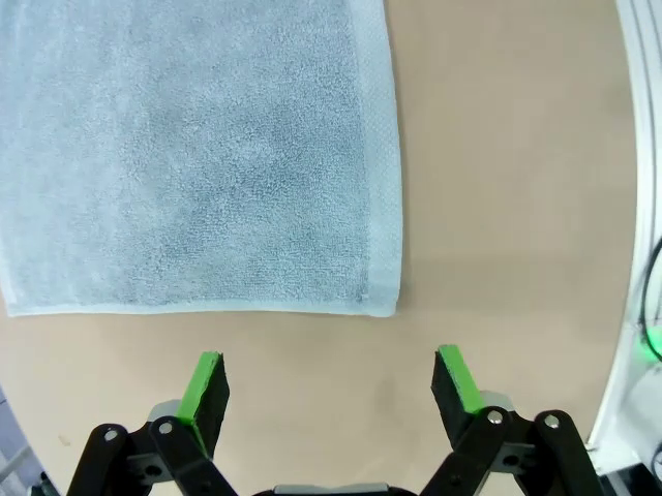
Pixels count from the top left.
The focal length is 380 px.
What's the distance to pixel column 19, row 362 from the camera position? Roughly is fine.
From where the picture was taken, pixel column 19, row 362 is about 28 centimeters away.
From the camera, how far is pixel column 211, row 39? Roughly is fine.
From where the picture was taken, pixel column 211, row 39 is about 18 centimeters away.
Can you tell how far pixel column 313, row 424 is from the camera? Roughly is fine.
The z-distance from the camera to pixel column 313, row 424 is 24 centimeters.
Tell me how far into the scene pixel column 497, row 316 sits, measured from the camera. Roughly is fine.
Pixel column 497, row 316 sits 20 centimeters from the camera.
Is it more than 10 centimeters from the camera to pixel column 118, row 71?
Yes
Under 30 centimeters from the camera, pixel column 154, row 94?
Yes
